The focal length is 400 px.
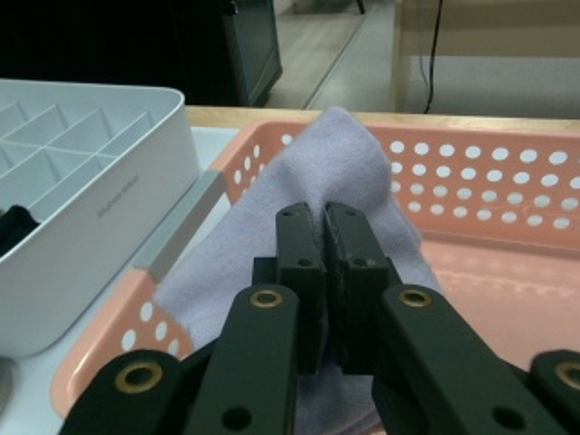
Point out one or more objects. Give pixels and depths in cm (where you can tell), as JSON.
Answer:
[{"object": "sock", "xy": [328, 164]}, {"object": "basket", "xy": [535, 164], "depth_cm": 23.3}]

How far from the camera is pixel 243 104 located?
1609 millimetres

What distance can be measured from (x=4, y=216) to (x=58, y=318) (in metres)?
0.076

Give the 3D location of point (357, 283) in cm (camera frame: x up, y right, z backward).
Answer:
(-1.2, 1.3, -7.4)

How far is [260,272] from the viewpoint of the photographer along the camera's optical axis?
0.287 ft

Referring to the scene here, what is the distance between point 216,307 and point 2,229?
8.86 inches

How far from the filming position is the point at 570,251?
0.844 ft

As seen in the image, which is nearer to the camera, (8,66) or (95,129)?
(95,129)

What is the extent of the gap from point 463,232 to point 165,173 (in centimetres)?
23.3

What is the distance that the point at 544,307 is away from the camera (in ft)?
0.760

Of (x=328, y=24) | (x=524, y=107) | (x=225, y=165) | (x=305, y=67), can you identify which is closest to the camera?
(x=225, y=165)

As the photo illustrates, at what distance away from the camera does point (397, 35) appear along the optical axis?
138.2 centimetres

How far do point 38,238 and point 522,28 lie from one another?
147.8 cm

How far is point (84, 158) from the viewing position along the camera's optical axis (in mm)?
331

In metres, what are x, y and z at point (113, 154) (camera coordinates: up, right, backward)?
(0.055, -0.155, -0.342)

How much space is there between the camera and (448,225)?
10.93 inches

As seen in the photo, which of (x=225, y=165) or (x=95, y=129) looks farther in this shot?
(x=95, y=129)

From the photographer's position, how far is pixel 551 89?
1828 millimetres
